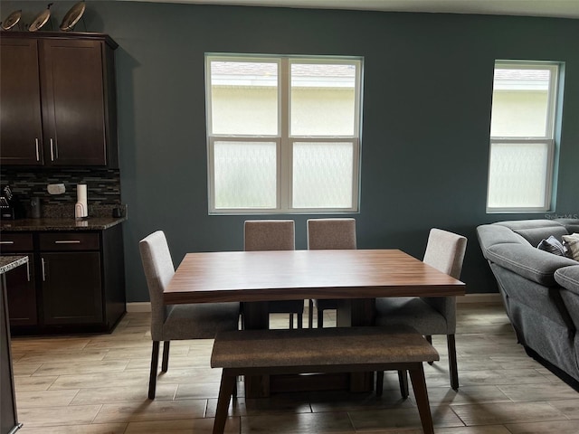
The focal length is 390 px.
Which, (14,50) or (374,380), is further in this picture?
(14,50)

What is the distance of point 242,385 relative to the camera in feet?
7.57

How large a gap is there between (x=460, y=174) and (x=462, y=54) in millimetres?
1100

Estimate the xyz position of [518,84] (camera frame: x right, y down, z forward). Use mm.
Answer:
(2226, -1286, 3766)

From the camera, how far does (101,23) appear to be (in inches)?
128

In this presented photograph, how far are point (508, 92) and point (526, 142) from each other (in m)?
0.51

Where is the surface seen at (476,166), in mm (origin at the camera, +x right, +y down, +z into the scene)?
(1779, -478, 3693)

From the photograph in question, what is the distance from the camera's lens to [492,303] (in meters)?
3.77

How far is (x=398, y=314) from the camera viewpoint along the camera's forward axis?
7.18 feet

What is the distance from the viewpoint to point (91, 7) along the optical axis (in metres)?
3.22

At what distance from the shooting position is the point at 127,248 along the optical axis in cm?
348

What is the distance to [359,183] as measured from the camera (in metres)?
3.65

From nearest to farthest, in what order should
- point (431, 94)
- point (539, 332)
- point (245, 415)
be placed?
point (245, 415), point (539, 332), point (431, 94)

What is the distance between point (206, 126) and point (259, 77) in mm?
655

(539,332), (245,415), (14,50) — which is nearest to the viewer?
(245,415)

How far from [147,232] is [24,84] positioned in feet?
4.87

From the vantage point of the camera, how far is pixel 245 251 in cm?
267

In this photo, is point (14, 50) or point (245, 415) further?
point (14, 50)

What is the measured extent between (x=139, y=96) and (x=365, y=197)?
221cm

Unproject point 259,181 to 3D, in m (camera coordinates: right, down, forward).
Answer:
(-0.28, -0.33, 3.61)

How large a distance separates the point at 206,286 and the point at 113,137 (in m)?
2.09

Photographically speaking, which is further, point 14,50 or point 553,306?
point 14,50

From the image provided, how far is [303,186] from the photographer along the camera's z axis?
144 inches
